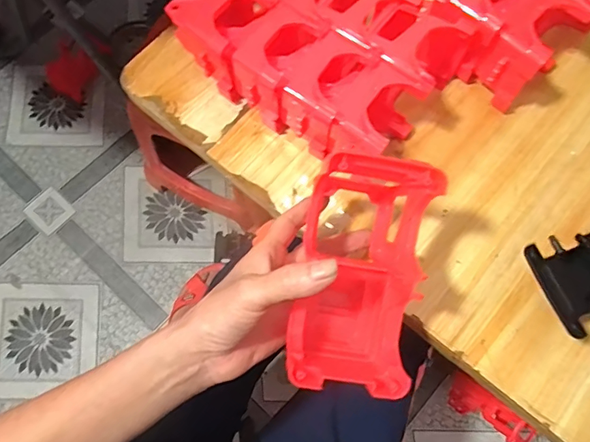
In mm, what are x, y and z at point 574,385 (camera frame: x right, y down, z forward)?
(223, 131, 373)

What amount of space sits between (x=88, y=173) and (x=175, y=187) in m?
0.24

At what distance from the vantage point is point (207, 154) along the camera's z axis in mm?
437

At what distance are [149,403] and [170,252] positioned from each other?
26.14 inches

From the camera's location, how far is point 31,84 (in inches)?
42.84

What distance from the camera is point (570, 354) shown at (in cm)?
38.0

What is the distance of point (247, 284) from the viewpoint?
0.29 metres

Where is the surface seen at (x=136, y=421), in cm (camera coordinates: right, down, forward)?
(-11.0, 13.9, 31.3)

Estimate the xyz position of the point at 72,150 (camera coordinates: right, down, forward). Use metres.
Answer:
(-0.512, -0.163, 1.034)

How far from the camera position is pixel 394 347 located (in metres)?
0.33

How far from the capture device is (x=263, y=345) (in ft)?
1.06

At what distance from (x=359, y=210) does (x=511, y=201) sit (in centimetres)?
13.6

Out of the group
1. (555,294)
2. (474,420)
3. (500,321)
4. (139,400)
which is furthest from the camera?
(474,420)

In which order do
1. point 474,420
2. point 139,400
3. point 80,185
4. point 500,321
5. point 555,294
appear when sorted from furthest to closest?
1. point 80,185
2. point 474,420
3. point 500,321
4. point 555,294
5. point 139,400

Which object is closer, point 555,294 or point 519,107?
point 555,294

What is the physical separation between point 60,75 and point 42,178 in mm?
248

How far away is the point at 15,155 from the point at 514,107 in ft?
3.33

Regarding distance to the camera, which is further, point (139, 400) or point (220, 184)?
point (220, 184)

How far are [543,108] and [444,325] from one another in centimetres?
23.7

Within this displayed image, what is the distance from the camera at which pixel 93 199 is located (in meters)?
0.99

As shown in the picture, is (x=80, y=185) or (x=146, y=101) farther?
(x=80, y=185)

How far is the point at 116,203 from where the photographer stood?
99.0cm

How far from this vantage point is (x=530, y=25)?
39.6cm
